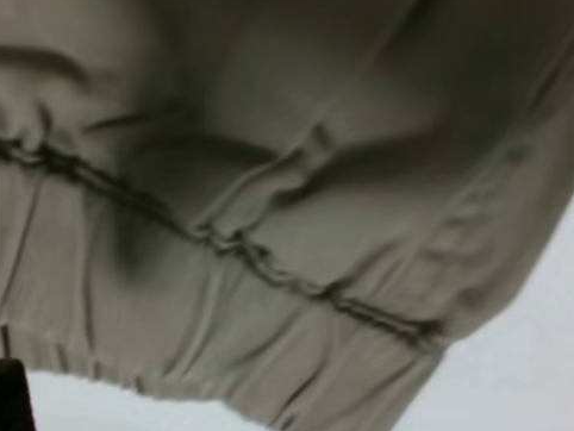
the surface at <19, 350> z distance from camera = 167 millimeters
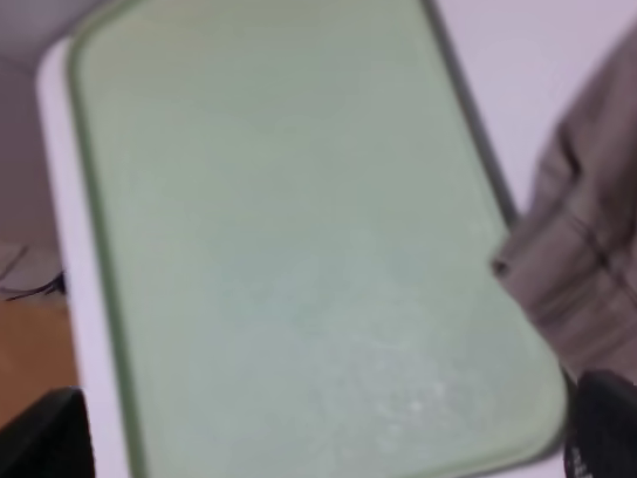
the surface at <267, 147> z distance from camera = 442 millimeters
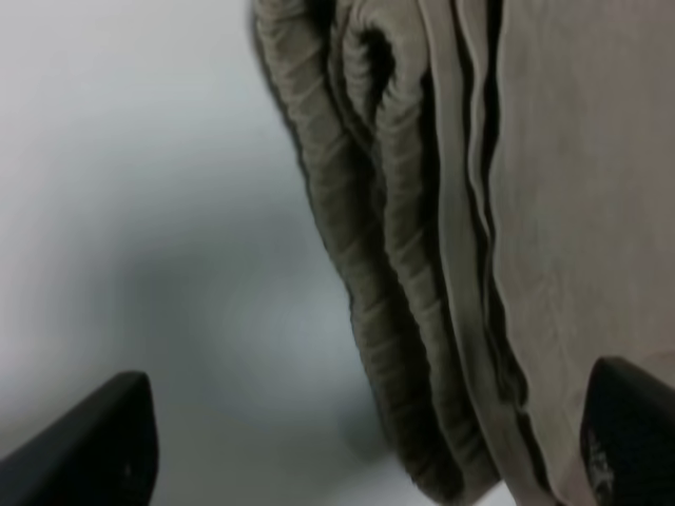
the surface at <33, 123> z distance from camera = 126 millimeters
